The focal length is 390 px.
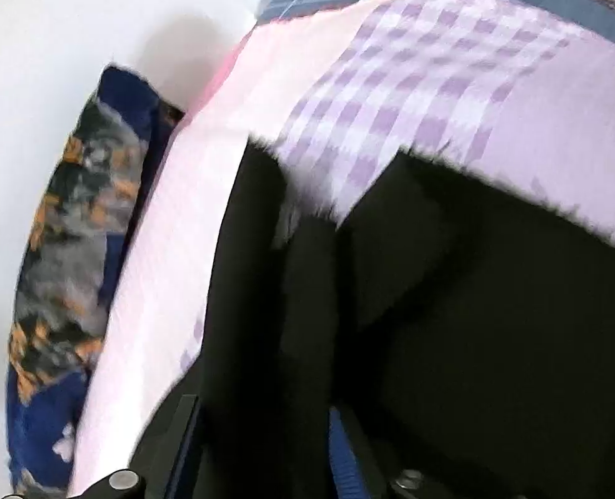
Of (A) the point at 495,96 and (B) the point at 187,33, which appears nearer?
(A) the point at 495,96

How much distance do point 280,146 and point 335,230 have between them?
10.1 centimetres

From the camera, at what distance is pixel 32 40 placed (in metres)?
0.385

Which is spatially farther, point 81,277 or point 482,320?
point 81,277

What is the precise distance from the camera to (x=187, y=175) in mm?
356

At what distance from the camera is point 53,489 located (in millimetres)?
439

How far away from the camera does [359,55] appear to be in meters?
0.213

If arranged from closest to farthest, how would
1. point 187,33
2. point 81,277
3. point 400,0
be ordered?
point 400,0
point 81,277
point 187,33

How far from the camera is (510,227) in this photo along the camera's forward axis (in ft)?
0.326

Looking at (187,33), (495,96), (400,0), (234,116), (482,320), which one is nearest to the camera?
(482,320)

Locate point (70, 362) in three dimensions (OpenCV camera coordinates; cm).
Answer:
(-31.4, 14.3, 42.6)

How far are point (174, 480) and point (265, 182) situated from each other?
0.136 m

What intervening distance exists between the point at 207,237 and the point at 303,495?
0.681 feet

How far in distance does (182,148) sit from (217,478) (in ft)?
1.200

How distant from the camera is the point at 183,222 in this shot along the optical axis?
32.5 cm

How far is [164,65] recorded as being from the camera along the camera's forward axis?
0.507 meters

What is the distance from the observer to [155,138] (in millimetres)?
442

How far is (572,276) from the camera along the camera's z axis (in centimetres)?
8.1

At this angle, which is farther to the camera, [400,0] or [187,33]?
[187,33]

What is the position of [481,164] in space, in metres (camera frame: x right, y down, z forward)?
(0.056, -0.029, 0.114)

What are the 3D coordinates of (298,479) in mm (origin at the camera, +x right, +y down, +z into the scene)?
(-1, 72, 105)

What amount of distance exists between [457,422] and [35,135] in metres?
0.588

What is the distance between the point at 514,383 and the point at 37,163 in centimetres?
59.2
